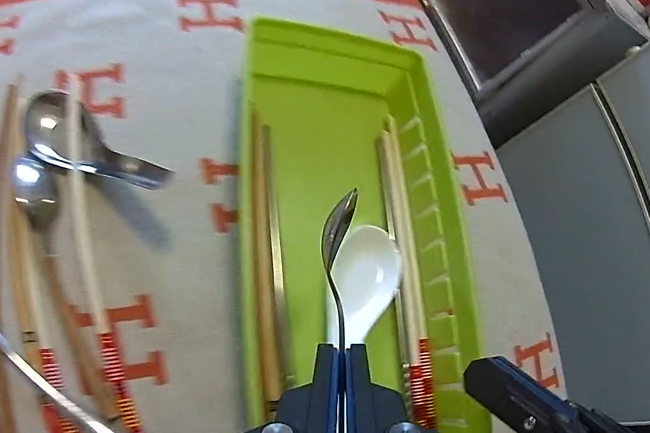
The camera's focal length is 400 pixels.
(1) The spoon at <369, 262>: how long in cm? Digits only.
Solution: 5.4
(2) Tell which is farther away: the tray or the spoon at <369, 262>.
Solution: tray
